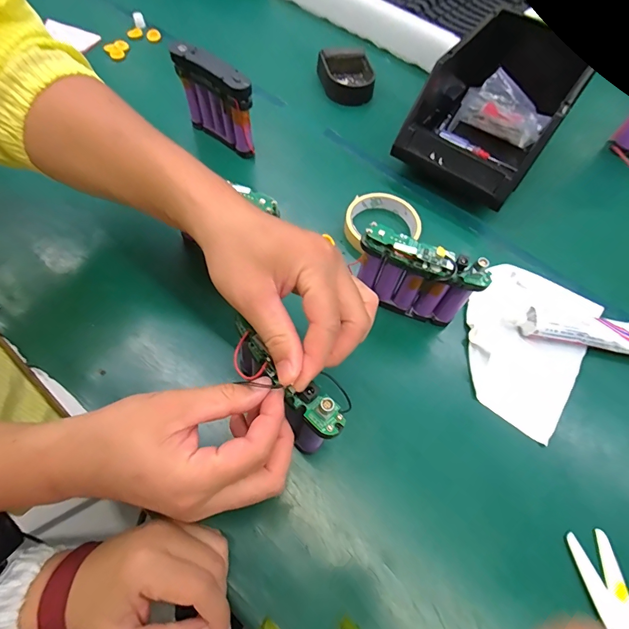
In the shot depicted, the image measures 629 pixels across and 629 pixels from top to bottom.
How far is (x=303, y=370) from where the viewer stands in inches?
9.52

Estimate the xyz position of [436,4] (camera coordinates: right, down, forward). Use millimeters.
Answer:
(211, -539, 661)

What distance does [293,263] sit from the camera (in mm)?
234

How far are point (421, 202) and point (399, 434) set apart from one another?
307 mm

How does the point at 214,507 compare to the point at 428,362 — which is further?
the point at 428,362

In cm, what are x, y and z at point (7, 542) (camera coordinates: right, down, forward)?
(-19.9, 14.8, 24.8)

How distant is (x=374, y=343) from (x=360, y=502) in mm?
149

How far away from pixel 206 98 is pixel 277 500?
46.6 centimetres

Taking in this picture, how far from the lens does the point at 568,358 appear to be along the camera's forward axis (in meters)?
0.39

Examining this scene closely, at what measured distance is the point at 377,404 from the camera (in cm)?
35.2

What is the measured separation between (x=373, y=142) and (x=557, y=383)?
447 mm

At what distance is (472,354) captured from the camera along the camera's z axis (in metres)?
0.39

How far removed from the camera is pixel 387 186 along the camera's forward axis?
0.52m

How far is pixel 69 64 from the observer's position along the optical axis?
0.29 metres

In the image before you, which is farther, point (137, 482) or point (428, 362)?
point (428, 362)

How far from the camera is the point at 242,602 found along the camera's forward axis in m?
0.28

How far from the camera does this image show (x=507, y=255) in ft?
1.48

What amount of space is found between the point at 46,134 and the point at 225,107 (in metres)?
0.23

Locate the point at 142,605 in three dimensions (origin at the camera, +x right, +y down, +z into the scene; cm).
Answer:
(-10.5, 17.7, 23.2)

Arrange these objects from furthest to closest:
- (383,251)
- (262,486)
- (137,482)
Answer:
(383,251)
(262,486)
(137,482)

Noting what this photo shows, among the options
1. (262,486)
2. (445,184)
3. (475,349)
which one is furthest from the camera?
(445,184)

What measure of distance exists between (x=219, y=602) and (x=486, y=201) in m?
0.48

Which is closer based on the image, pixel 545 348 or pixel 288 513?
pixel 288 513
